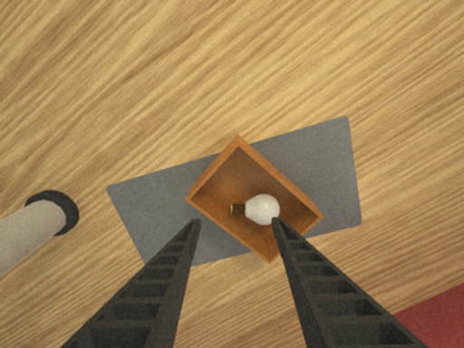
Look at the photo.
In the approach direction, what's the distance between the fingertips and the bin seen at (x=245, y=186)? Reply in plain English. Roughly 27 cm.
How much lateral travel brings the tool tip in line with pixel (x=105, y=21)? Reply in plain English. Estimate: 19 cm left.
distance left right from fingers to the bin? Reply in plain English. About 2 cm right, I think.
Which horizontal and vertical shift centers the end effector on pixel (x=360, y=224)? Reply in plain English. It needs 25 cm right and 16 cm down.
